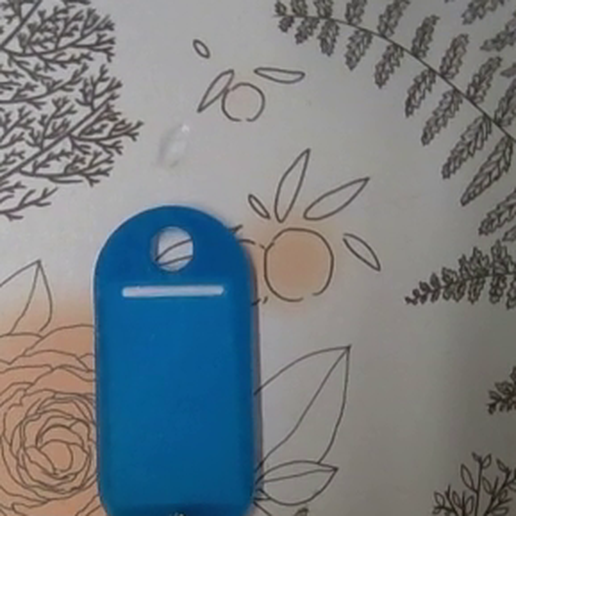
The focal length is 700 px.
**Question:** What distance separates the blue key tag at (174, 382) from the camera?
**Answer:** 9.7 centimetres.

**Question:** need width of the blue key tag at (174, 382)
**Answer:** 2.2 centimetres.

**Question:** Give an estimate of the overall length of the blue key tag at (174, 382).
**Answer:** 4.3 centimetres.

